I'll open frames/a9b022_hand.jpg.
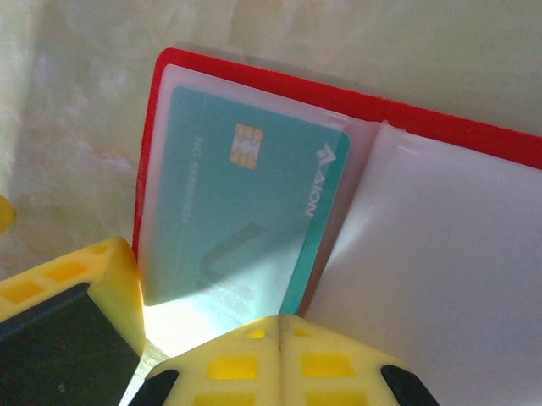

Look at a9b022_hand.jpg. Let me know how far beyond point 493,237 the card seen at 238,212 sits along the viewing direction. ~2.5 cm.
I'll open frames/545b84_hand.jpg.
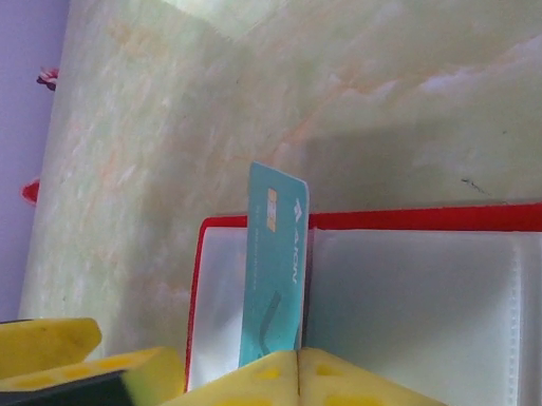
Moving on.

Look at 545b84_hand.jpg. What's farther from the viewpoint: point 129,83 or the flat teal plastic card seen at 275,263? Point 129,83.
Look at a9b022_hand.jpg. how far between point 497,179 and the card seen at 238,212 ~6.3 cm.
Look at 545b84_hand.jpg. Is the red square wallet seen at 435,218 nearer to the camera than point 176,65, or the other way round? The red square wallet seen at 435,218.
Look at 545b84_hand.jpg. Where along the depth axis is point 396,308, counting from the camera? ~10.7 cm.
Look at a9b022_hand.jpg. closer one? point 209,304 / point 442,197 Point 442,197.
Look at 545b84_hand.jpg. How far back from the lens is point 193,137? ~22.6 cm.
